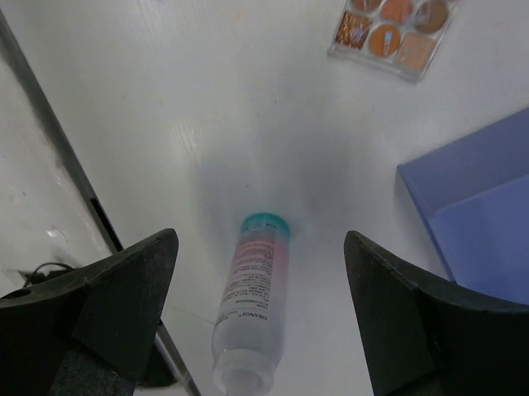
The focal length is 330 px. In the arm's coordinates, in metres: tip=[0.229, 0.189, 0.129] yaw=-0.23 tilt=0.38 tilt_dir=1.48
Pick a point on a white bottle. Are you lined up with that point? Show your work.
White bottle: at (249, 333)
Going straight down, the gripper lands at: (274, 148)
Offset right in the picture: about -0.006 m
Offset up in the picture: about -0.066 m
Picture right, in the arm's axes = (cos(yaw), sin(yaw)) = (cos(-0.23), sin(-0.23)) = (0.974, -0.228)
Picture up, in the arm's axes = (-sin(yaw), cos(yaw)) = (0.228, 0.974)
Move = offset right * picture right + offset up * picture up = -0.006 * (0.974, -0.228) + (-0.066) * (0.228, 0.974) = (-0.021, -0.063) m
Target = tip + move = (0.229, 0.189) + (-0.021, -0.063) = (0.208, 0.126) m
Distance to move = sqrt((-0.021)^2 + (-0.063)^2) = 0.066 m
Lined up (within 0.02 m)? 0.066 >= 0.02, so no
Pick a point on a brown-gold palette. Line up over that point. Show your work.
Brown-gold palette: at (393, 36)
Going straight down, the gripper lands at: (274, 148)
Offset right in the picture: about 0.077 m
Offset up in the picture: about 0.080 m
Picture right, in the arm's axes = (cos(yaw), sin(yaw)) = (cos(-0.23), sin(-0.23)) = (0.974, -0.228)
Picture up, in the arm's axes = (-sin(yaw), cos(yaw)) = (0.228, 0.974)
Move = offset right * picture right + offset up * picture up = 0.077 * (0.974, -0.228) + 0.080 * (0.228, 0.974) = (0.093, 0.060) m
Target = tip + move = (0.229, 0.189) + (0.093, 0.060) = (0.322, 0.249) m
Distance to move = sqrt(0.093^2 + 0.060^2) = 0.111 m
Lined up before the move (within 0.02 m)? 0.111 >= 0.02, so no
